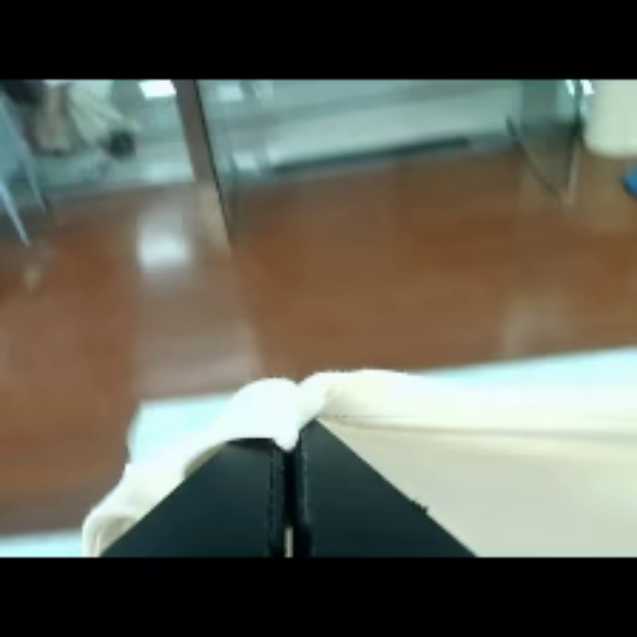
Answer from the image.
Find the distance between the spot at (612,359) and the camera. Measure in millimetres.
It's 913mm away.

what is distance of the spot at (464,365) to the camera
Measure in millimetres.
About 1508mm from the camera.

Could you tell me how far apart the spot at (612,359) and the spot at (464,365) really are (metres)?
Estimated: 0.599m.

